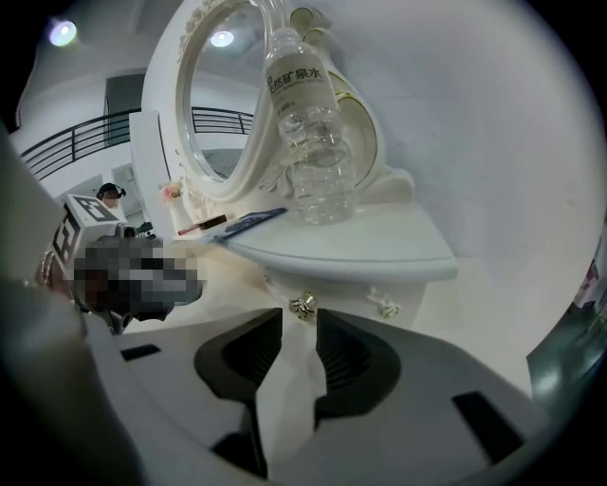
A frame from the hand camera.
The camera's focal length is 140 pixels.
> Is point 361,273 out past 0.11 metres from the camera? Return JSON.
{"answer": false}
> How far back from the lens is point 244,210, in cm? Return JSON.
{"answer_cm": 33.3}
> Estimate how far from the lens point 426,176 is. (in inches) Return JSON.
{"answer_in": 6.0}
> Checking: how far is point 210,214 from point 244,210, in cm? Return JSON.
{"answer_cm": 22.0}
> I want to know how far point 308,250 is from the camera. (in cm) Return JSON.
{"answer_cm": 9.8}
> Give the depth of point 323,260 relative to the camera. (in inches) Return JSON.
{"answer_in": 3.2}
